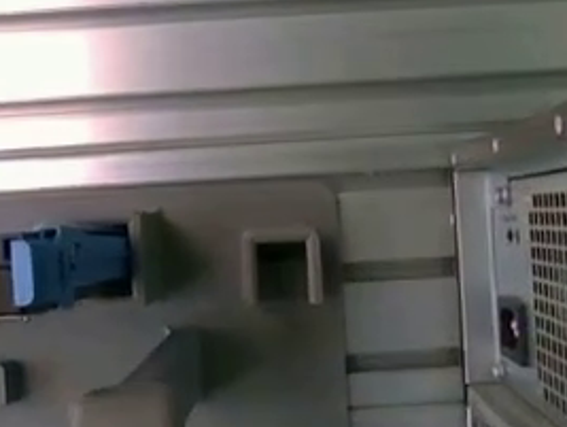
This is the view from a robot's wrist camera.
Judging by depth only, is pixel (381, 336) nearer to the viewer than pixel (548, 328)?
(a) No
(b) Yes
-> a
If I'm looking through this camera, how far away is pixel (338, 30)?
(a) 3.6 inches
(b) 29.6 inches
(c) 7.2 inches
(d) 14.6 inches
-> d
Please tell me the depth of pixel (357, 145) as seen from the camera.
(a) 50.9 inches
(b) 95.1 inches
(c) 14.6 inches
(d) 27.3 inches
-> c
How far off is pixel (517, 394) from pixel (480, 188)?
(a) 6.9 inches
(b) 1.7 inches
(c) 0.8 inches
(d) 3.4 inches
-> d
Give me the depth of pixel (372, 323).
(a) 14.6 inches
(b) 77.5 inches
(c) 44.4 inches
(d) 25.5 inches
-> a
